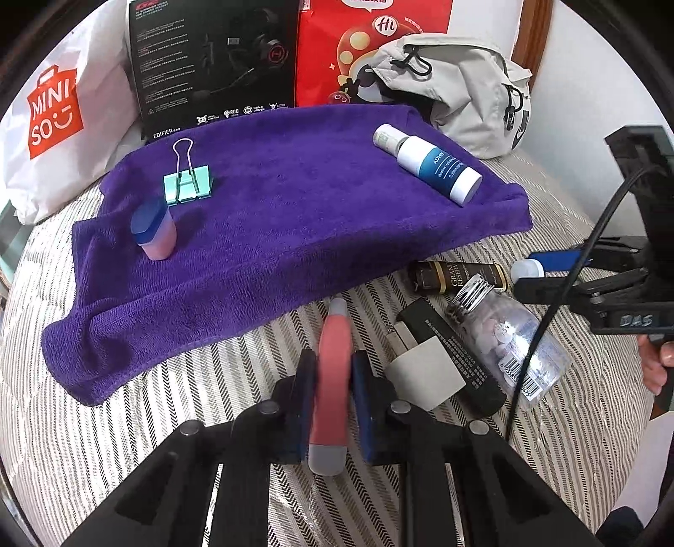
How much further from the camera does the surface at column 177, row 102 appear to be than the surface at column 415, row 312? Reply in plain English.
Looks like 8.0 cm.
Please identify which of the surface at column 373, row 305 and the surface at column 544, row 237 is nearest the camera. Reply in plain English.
The surface at column 373, row 305 is the nearer one.
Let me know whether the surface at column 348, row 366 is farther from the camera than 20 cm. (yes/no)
no
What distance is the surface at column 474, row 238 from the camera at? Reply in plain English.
Maybe 17.9 cm.
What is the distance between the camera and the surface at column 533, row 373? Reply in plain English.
10.3 cm or so.
